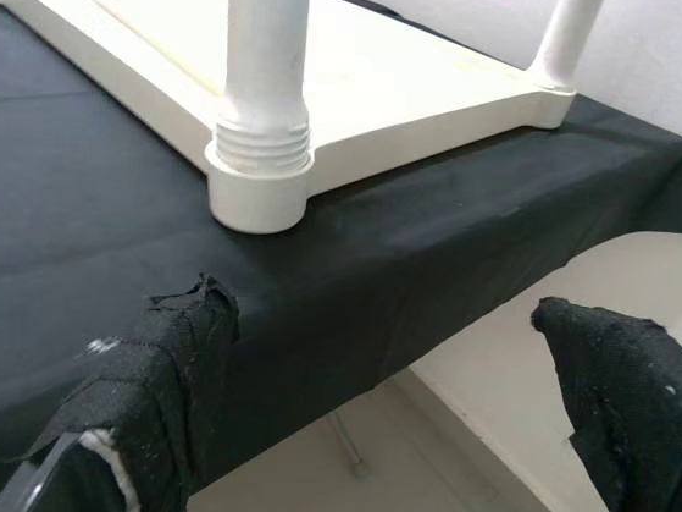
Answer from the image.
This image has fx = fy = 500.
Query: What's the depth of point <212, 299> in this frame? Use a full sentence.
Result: From the look of it, point <212, 299> is 95 millimeters from the camera.
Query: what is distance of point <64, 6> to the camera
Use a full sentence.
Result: The camera's distance to point <64, 6> comes out to 392 millimeters.
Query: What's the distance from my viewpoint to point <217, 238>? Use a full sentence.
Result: From the lens, point <217, 238> is about 228 millimeters away.
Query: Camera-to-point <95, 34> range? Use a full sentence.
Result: The picture puts point <95, 34> at a depth of 347 millimeters.
